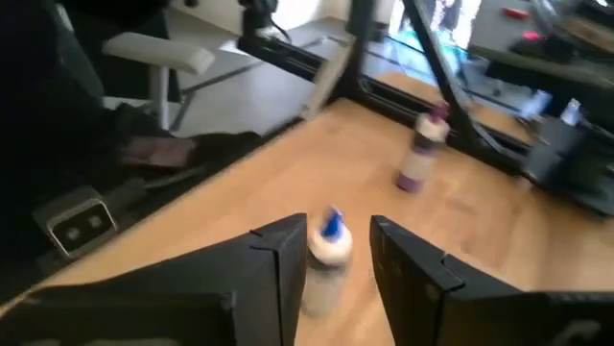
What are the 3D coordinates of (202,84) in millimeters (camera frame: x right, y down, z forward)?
(-776, -623, 2181)

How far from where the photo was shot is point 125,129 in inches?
25.82

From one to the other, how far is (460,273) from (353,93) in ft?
1.646

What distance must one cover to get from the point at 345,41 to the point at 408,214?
291mm

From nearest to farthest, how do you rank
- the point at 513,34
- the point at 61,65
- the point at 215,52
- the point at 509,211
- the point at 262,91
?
the point at 509,211 < the point at 61,65 < the point at 513,34 < the point at 262,91 < the point at 215,52

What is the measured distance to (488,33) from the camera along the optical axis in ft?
2.342

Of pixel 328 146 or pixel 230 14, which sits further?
pixel 230 14

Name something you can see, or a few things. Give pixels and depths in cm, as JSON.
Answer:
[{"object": "blue-tipped bottle", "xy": [324, 261], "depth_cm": 21.6}]

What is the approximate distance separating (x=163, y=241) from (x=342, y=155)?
9.73 inches

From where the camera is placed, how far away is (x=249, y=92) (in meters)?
2.161

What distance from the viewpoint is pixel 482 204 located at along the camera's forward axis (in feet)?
1.281

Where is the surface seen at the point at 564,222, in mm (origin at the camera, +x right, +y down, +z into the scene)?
(312, 62, 381)

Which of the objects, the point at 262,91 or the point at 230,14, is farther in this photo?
the point at 230,14

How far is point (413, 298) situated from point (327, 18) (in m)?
3.977

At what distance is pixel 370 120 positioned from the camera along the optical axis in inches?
20.00

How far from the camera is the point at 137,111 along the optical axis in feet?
2.442

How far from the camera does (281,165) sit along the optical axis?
1.327ft

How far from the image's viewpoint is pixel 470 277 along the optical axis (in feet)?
0.205
